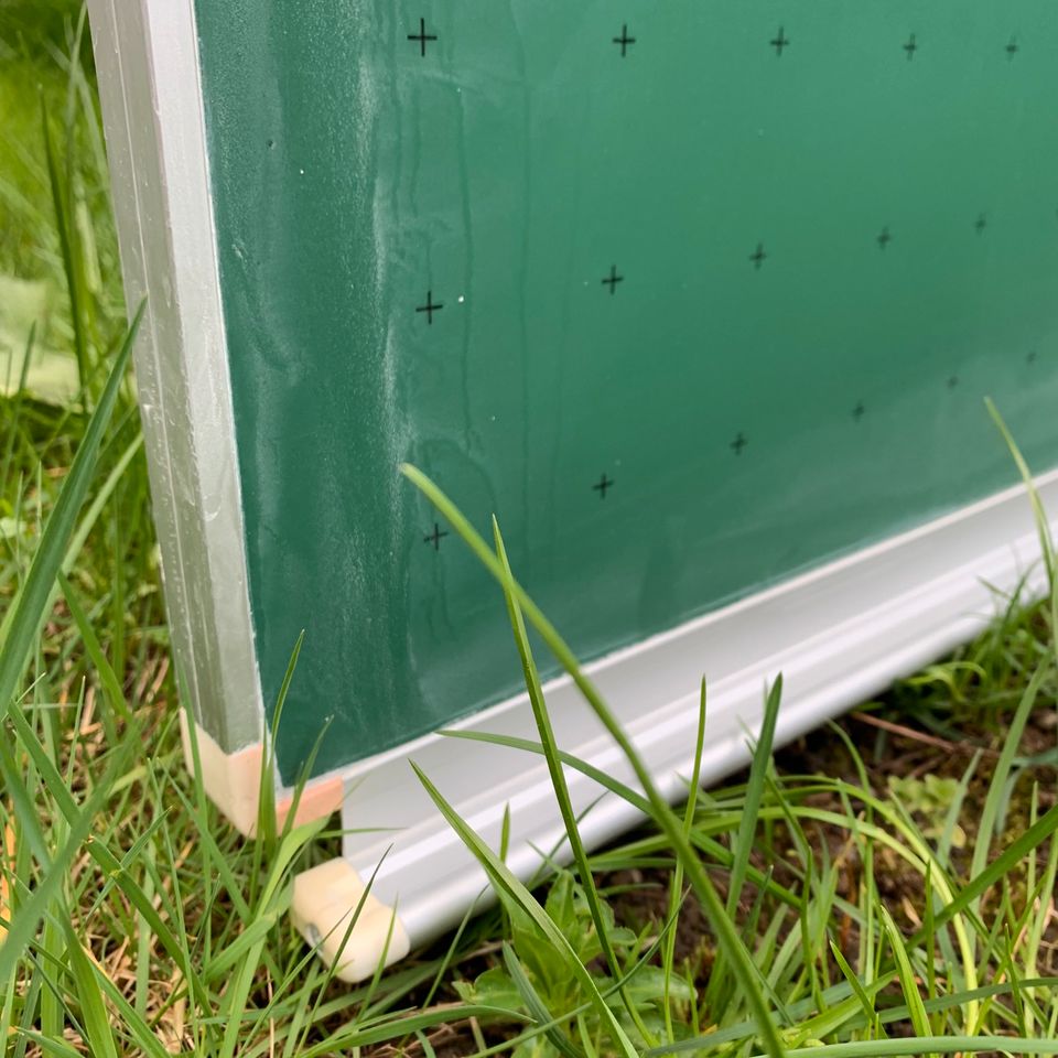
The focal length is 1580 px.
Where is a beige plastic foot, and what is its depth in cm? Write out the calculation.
Location: (247, 784)
Opposite edges: (184, 754), (326, 816)
Apparent size = √((326 - 184)² + (816 - 754)²) = 155 px
Physical size ≈ 3.7 cm
Depth = focal length · physical size / apparent size = 1580 · 3.7 / 155 = 37.7 cm
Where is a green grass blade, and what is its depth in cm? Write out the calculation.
Location: (559, 783)
Opposite edges: (493, 522), (651, 1043)
Apparent size = √((651 - 493)² + (1043 - 522)²) = 544 px
Physical size ≈ 9.8 cm
Depth = focal length · physical size / apparent size = 1580 · 9.8 / 544 = 28.5 cm
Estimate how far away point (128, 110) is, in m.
0.314
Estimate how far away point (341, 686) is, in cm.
38.1
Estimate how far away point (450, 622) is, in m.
0.394
